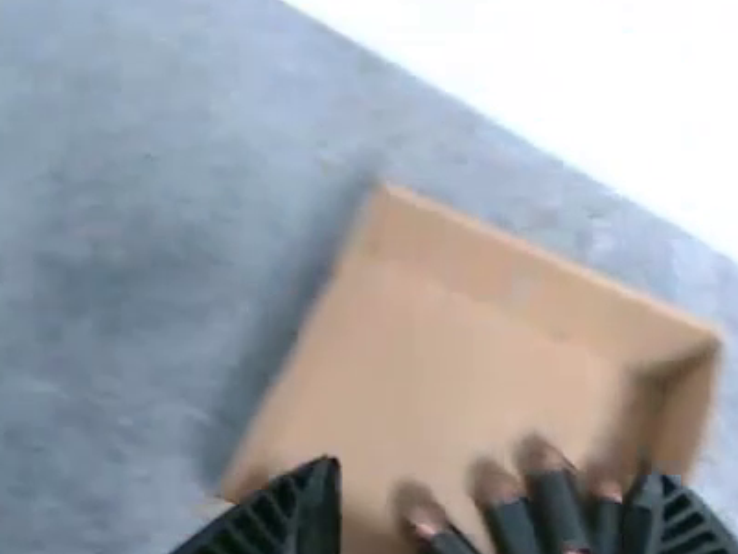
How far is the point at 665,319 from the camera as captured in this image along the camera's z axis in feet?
1.09

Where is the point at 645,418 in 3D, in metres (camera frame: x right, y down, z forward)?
(0.122, 0.062, 0.358)

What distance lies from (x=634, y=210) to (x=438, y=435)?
0.526ft

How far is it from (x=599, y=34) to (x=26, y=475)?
29.6cm

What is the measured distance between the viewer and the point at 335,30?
0.45 metres

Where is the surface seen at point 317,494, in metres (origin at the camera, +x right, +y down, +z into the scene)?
(-0.007, 0.031, 0.116)

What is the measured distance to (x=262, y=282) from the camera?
1.222 feet

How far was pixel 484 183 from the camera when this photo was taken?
1.355 ft

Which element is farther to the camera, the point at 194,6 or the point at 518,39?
the point at 194,6

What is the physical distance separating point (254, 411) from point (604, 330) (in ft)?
0.50

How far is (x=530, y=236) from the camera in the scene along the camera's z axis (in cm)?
40.0

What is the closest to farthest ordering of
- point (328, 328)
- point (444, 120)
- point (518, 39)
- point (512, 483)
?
point (512, 483) < point (328, 328) < point (518, 39) < point (444, 120)

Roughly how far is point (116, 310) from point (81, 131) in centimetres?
9.6

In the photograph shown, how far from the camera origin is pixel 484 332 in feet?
1.21

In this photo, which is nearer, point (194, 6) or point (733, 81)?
point (733, 81)

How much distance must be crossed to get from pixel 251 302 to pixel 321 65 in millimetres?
142

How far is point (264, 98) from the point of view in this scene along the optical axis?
422 millimetres

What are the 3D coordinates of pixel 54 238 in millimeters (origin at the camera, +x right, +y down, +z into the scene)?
(-137, -16, 372)

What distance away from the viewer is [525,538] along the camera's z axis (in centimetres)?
30.9

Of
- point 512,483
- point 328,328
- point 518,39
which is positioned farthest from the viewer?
point 518,39

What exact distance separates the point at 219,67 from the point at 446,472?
0.23 m

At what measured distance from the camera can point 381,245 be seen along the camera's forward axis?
1.228 feet

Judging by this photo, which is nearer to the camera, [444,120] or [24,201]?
[24,201]
